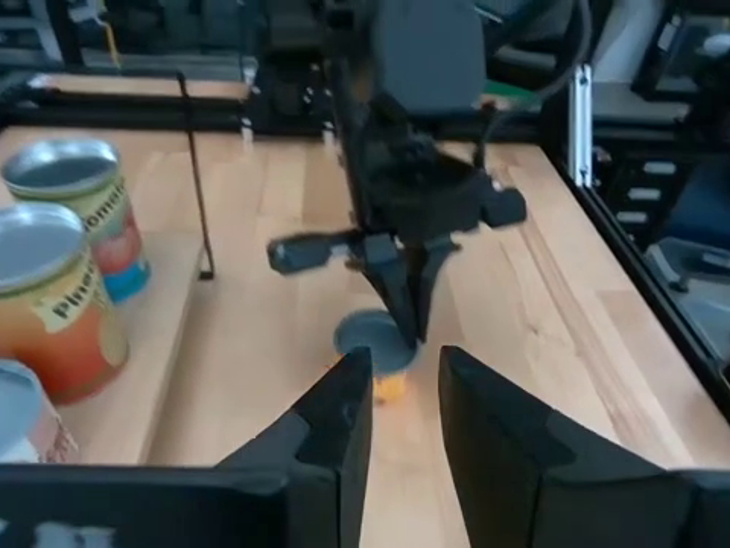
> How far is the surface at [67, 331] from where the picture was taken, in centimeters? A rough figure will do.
Approx. 26 centimeters.
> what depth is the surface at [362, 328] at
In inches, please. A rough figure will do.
Approx. 15 inches.
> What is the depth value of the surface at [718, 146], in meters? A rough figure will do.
Approx. 0.72 meters.
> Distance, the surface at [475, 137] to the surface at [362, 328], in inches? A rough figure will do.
Approx. 17 inches.
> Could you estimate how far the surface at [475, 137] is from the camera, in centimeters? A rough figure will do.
Approx. 69 centimeters.
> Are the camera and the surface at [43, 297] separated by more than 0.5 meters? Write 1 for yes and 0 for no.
0
